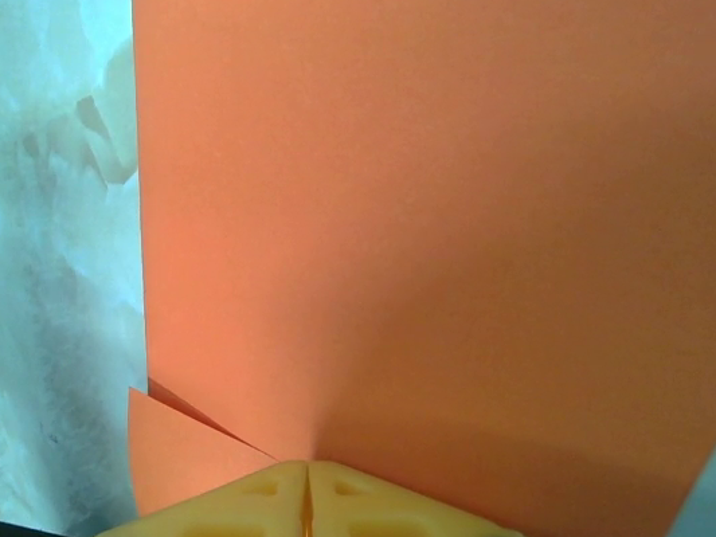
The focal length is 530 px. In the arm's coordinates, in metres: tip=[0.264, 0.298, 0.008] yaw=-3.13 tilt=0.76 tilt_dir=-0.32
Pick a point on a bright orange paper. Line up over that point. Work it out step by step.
Bright orange paper: at (439, 183)
Where the gripper would land: (316, 482)
Offset right in the picture ~ 0.023 m
Offset up in the picture ~ 0.053 m
Picture right, in the arm's axes = (cos(yaw), sin(yaw)) = (cos(-3.13), sin(-3.13)) = (-1.000, -0.012)
Picture up, in the arm's axes = (-sin(yaw), cos(yaw)) = (0.012, -1.000)
Move = offset right * picture right + offset up * picture up = 0.023 * (-1.000, -0.012) + 0.053 * (0.012, -1.000) = (-0.022, -0.053) m
Target = tip + move = (0.264, 0.298) + (-0.022, -0.053) = (0.242, 0.245) m
Length of the move = sqrt((-0.022)**2 + (-0.053)**2) = 0.057 m
Lined up already (within 0.02 m)? 0.057 >= 0.02, so no
